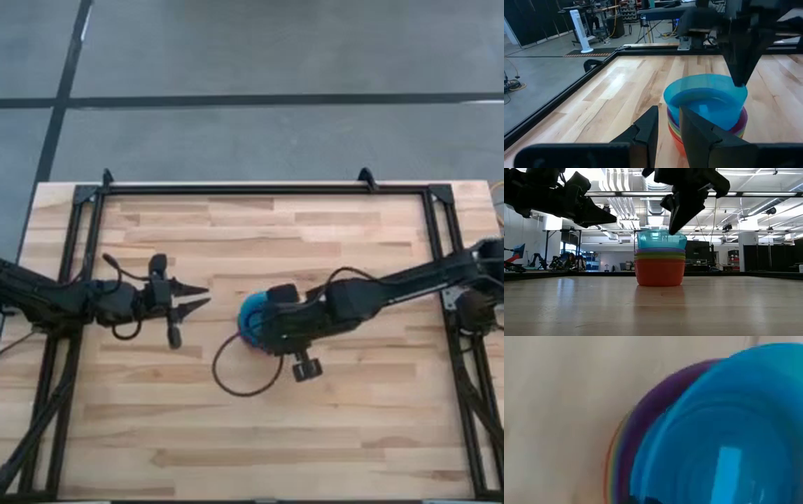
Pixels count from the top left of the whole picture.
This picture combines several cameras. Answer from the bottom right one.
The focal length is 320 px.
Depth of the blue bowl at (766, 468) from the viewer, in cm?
Approximately 14.9 cm
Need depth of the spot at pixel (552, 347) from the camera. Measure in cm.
Approximately 21.7 cm
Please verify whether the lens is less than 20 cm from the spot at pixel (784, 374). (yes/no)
Yes
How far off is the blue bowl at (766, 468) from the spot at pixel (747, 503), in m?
Approximately 0.018 m
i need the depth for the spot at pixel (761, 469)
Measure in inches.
Approximately 5.8 in
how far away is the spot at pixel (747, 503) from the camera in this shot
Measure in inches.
Approximately 5.7 in
